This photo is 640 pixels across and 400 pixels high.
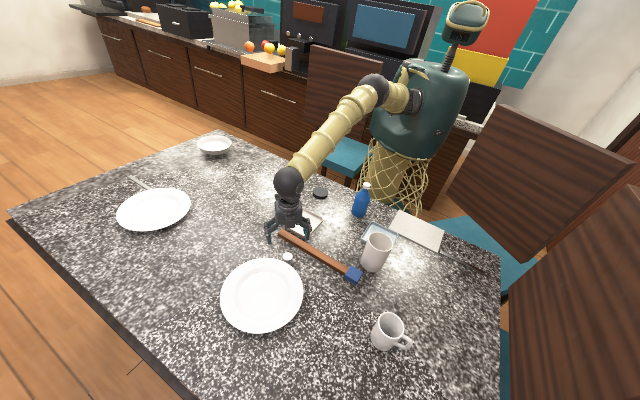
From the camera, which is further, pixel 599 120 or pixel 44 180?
pixel 599 120

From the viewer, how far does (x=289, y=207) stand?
28.39 inches

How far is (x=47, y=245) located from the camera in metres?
0.844

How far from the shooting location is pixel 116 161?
8.021 feet

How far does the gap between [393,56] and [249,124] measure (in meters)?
1.939

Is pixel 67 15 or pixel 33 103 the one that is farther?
pixel 67 15

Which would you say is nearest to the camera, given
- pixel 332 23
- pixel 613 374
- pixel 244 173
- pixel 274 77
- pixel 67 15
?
pixel 613 374

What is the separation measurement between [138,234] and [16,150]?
8.907 ft

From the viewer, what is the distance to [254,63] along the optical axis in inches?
85.96

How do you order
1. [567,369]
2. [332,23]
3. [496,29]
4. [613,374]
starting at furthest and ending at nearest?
[332,23]
[496,29]
[567,369]
[613,374]

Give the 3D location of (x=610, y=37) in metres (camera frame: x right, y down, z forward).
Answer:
(2.824, -1.580, 2.427)

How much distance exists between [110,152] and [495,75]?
3444mm

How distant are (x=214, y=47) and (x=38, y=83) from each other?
3.057 metres

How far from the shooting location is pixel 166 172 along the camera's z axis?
121.9 centimetres

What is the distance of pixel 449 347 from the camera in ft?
2.491

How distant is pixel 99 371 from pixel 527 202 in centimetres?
207.9

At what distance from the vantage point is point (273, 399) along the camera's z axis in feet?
2.003

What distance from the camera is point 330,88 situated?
5.442 ft

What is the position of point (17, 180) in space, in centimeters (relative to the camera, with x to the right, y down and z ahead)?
(-252.4, -16.3, 208.3)

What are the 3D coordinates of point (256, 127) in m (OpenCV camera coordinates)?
(-0.795, -0.907, 3.125)

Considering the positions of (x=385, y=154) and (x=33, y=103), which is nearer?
(x=385, y=154)

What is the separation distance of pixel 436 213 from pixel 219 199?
2104 mm

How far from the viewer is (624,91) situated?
8.126 ft
